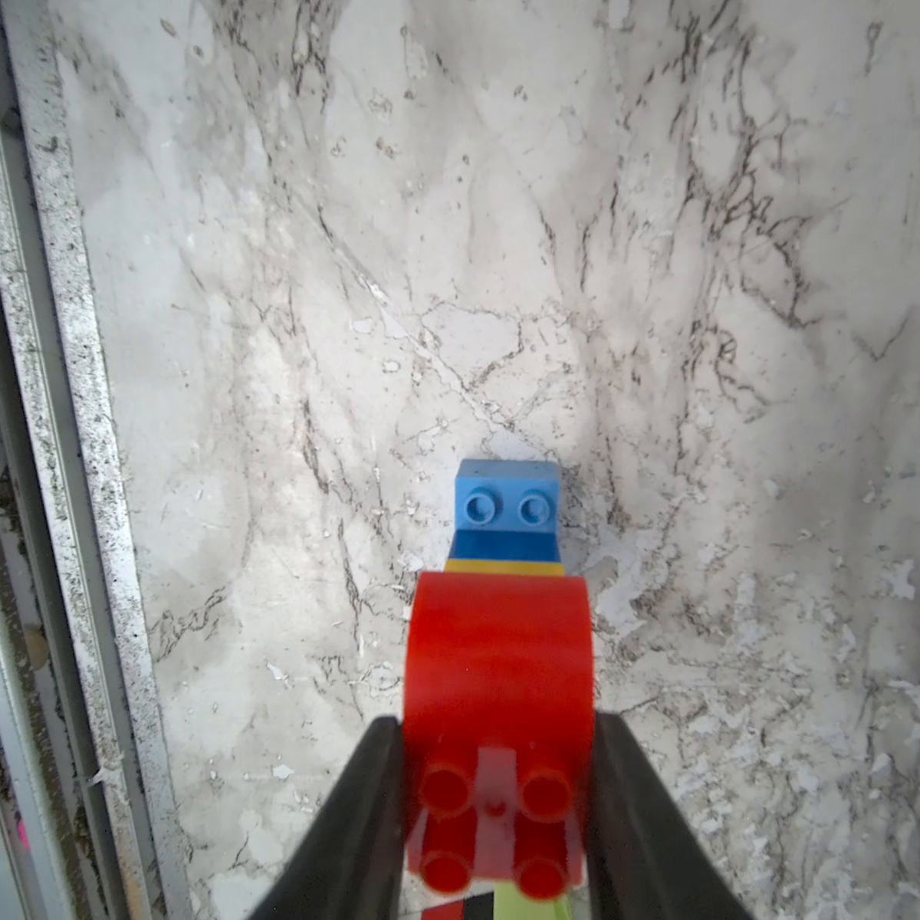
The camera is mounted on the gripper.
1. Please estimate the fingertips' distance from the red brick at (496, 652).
25 millimetres
